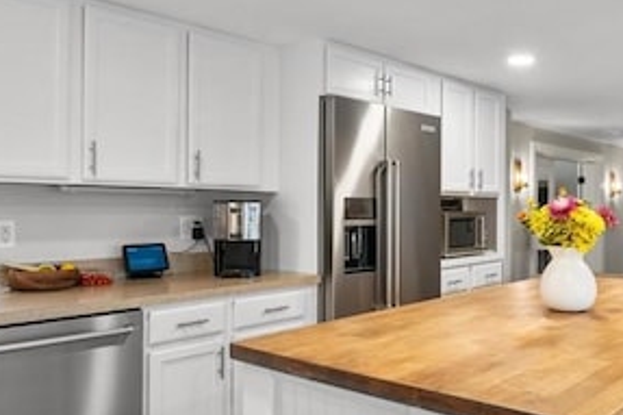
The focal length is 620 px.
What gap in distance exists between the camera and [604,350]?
1299 millimetres

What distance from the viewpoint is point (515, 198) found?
5.95 metres

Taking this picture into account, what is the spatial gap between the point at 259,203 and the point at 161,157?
2.02ft

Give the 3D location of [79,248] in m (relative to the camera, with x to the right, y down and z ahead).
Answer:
(-1.06, 0.20, 3.18)

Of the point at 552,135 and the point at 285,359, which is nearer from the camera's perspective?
the point at 285,359

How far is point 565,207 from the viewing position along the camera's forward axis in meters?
1.81

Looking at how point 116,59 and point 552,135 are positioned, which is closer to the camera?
point 116,59

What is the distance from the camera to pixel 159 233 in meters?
3.43

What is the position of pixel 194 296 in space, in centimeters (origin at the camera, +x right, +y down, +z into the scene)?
(-47, 38, 273)

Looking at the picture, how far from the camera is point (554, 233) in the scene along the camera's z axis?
184 cm

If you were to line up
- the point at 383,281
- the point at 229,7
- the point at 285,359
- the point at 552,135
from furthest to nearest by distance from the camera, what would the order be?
the point at 552,135 > the point at 383,281 > the point at 229,7 > the point at 285,359

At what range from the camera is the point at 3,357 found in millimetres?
2288

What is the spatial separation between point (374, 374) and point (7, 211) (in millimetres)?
2323

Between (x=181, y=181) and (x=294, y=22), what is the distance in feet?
3.08

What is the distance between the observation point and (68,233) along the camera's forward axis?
316cm

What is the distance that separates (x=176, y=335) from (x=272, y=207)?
107 centimetres

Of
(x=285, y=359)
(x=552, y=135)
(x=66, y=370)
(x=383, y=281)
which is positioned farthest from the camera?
(x=552, y=135)

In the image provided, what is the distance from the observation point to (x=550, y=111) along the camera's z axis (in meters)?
5.33

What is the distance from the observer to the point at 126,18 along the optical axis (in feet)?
9.86

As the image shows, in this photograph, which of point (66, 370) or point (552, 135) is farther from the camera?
point (552, 135)

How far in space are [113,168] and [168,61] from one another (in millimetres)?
582

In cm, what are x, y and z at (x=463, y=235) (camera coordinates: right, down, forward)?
(108, 20, 425)

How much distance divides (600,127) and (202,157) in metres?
4.62
